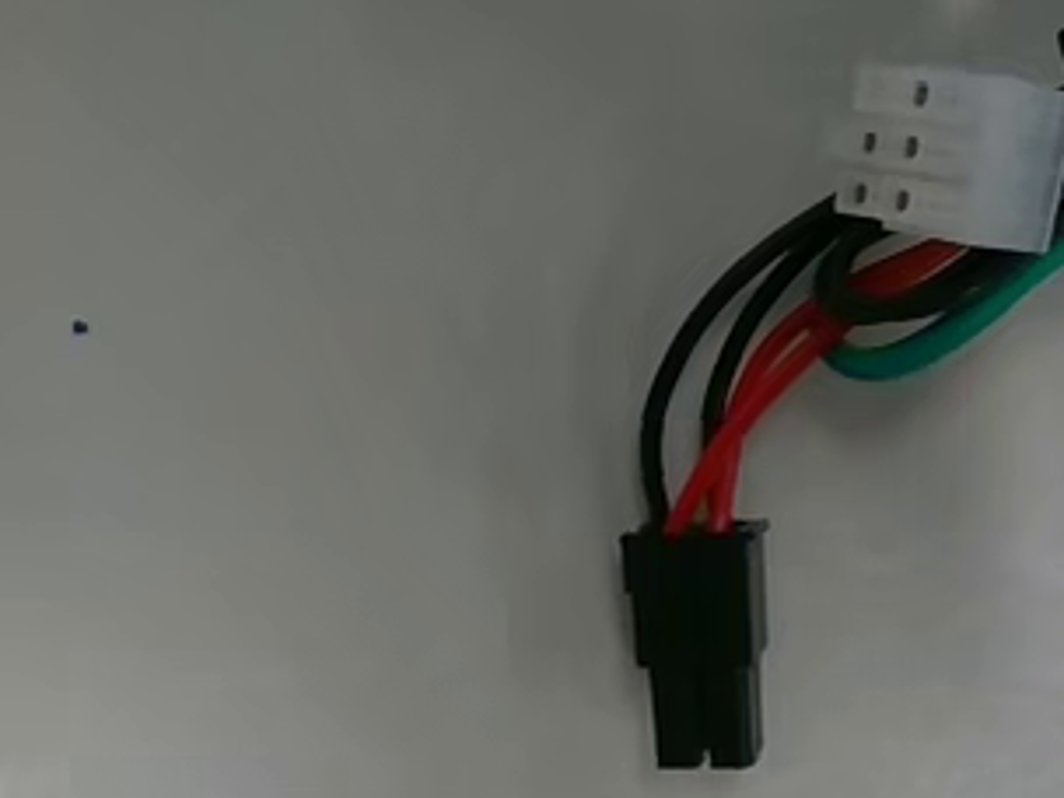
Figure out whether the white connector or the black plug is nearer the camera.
The white connector sits closer.
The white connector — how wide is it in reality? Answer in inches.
Just about 0.5 inches.
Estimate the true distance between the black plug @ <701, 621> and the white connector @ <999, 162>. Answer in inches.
I get 2.2 inches.
